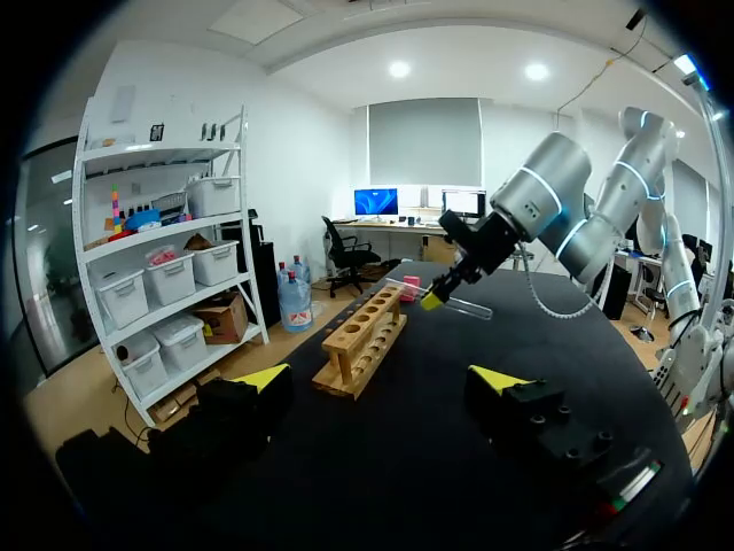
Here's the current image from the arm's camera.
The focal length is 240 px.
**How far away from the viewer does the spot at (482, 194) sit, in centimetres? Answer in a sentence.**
The spot at (482, 194) sits 238.0 cm from the camera.

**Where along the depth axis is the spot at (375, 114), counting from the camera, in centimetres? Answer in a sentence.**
Relative to the camera, the spot at (375, 114) sits at a depth of 264.4 cm.

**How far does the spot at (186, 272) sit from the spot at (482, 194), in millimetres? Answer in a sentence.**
The Euclidean distance from the spot at (482, 194) to the spot at (186, 272) measures 2745 mm.

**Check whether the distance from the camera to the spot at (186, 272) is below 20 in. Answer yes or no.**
no

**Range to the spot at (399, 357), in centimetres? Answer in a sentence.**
The spot at (399, 357) sits 38.0 cm from the camera.

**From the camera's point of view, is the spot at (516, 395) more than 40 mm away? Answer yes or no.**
yes

